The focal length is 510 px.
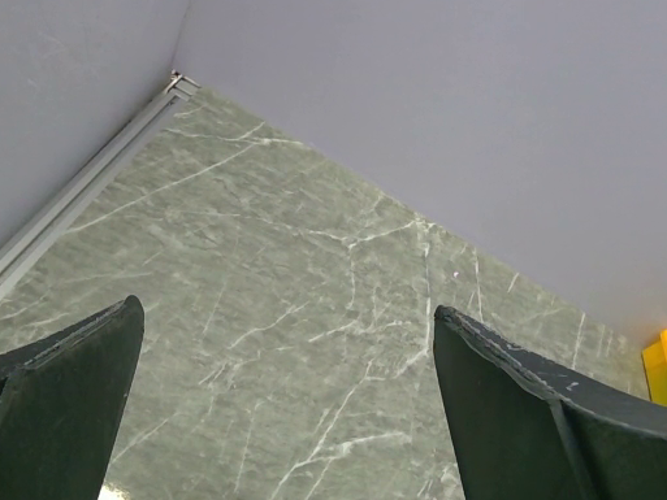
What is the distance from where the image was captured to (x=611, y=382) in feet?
2.835

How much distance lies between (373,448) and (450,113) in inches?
18.71

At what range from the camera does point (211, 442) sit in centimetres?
50.2

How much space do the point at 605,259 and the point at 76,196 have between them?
0.803 metres

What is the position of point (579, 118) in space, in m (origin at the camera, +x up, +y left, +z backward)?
(0.180, -0.336, -0.712)

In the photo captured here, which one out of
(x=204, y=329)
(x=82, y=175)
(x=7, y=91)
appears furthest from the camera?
(x=82, y=175)

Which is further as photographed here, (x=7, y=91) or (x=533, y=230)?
(x=533, y=230)

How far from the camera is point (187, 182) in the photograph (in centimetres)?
68.1

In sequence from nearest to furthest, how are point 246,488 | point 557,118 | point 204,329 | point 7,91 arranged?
point 7,91, point 246,488, point 204,329, point 557,118

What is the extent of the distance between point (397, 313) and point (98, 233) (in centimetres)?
40.7

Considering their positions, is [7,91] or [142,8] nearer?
[7,91]

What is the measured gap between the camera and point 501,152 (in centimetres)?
77.3

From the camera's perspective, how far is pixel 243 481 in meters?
0.496

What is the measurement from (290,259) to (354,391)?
0.194m

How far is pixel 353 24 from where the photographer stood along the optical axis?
699 mm

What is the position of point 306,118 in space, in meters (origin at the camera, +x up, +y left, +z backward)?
(0.210, 0.044, -0.815)

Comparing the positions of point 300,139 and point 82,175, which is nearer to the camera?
point 82,175

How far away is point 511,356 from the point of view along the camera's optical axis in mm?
103

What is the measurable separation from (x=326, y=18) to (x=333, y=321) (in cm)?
41.5

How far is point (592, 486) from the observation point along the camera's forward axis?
69 mm

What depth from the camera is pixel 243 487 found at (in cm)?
49.3

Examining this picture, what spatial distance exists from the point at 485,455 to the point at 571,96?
2.292 feet

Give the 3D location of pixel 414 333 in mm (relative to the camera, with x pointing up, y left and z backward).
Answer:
(-116, -112, -717)
